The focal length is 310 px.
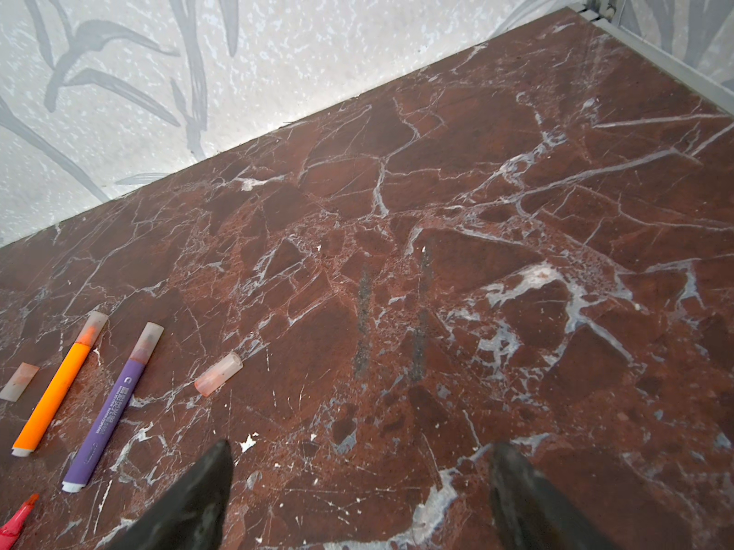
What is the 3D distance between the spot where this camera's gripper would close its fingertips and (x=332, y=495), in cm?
12.4

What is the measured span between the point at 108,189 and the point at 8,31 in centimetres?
21.7

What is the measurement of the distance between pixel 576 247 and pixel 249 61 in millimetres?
449

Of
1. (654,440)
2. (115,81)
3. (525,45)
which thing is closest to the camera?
(654,440)

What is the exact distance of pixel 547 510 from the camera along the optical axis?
0.220 feet

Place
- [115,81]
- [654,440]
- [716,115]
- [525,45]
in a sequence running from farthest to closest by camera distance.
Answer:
[115,81]
[525,45]
[716,115]
[654,440]

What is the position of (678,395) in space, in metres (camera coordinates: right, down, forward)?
(0.165, 0.060, 0.169)

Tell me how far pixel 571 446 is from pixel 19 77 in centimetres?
69.9

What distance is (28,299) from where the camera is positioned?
0.421 metres

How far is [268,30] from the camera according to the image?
0.402 metres

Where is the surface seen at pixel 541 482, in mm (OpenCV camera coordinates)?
(42, 47, 75)

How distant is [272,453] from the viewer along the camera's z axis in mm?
214

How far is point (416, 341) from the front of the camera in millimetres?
226

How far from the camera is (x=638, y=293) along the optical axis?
0.658ft

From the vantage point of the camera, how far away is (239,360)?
0.839 ft

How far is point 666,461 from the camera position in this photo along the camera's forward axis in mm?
158

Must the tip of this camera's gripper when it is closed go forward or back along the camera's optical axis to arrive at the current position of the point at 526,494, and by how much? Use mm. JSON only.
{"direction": "back", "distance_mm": 21}

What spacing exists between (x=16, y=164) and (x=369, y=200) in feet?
1.953

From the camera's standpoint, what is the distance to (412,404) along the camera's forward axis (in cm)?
20.4

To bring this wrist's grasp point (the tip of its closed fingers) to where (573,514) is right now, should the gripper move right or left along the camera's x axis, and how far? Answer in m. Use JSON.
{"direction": "right", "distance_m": 0.048}

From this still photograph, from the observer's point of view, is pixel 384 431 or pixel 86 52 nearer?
pixel 384 431

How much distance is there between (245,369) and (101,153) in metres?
0.474

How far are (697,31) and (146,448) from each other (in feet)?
2.102

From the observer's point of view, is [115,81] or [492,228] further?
[115,81]

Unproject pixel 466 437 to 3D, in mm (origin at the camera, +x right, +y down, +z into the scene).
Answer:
(59, 91, 186)

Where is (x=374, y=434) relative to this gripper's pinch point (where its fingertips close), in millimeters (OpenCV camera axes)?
(9, 46, 108)
